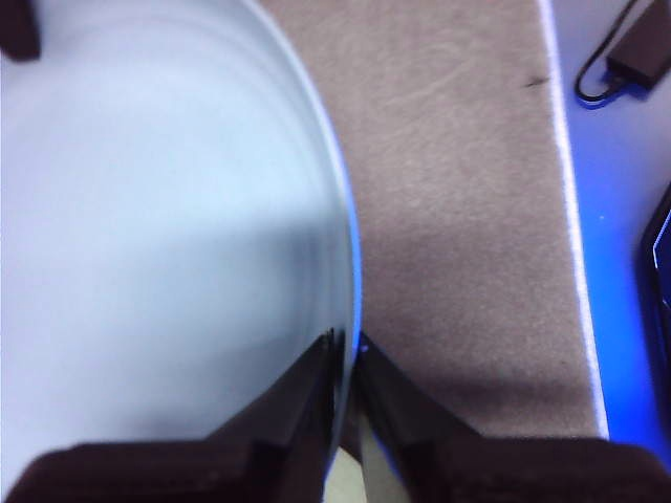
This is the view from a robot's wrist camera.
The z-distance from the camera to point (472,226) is 22.8 cm.
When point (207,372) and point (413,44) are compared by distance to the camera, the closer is point (207,372).
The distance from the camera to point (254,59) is 17.5 cm.
